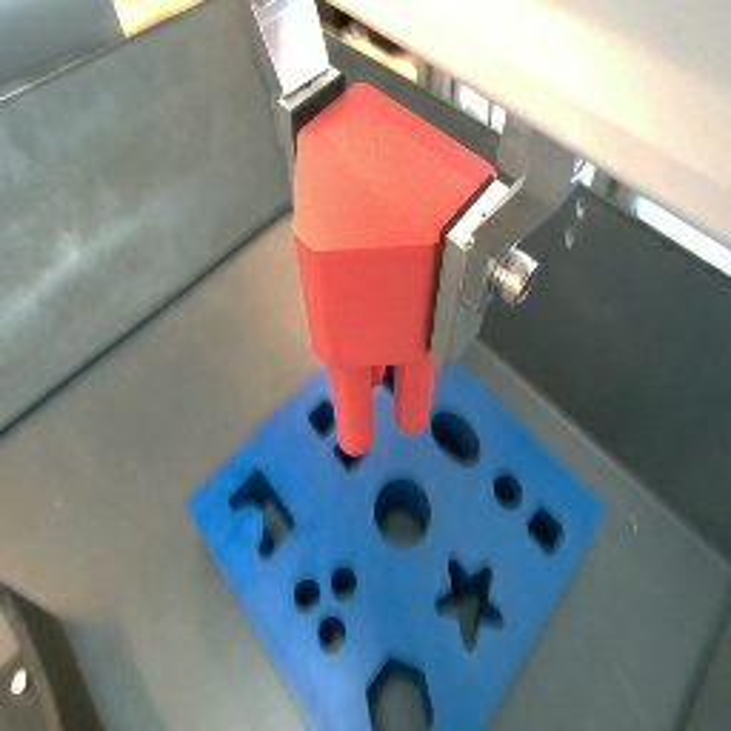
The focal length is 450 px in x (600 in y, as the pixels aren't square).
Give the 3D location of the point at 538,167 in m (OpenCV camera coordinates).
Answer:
(0.038, -0.032, 0.094)

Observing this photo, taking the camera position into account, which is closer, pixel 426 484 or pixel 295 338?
pixel 426 484

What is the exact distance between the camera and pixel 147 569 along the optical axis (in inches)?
14.77

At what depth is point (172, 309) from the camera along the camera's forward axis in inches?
20.08

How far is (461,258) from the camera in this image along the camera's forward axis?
0.347 ft

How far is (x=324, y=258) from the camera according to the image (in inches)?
4.36

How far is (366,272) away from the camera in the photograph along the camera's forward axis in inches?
4.49

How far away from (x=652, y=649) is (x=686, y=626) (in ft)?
0.109

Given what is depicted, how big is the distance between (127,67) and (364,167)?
42.0 centimetres

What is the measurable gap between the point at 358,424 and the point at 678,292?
10.47 inches

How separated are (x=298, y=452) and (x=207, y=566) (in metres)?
0.109

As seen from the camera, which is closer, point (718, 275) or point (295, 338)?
point (718, 275)

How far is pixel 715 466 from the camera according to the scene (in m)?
0.340

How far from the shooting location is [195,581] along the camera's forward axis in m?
0.370

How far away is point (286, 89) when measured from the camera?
129 mm

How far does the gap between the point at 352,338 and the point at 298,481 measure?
240mm

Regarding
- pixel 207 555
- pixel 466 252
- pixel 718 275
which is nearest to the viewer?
pixel 466 252

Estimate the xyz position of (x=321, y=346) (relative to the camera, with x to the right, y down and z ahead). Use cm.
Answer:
(-1.1, -0.4, 13.4)

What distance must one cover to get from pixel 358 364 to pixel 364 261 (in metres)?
0.033

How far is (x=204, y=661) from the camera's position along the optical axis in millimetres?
342

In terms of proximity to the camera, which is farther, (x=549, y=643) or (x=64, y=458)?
(x=64, y=458)

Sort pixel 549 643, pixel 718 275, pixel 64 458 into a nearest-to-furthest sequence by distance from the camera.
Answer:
pixel 718 275 → pixel 549 643 → pixel 64 458

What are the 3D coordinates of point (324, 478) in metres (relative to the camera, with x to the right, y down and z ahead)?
(-0.026, 0.067, 0.354)
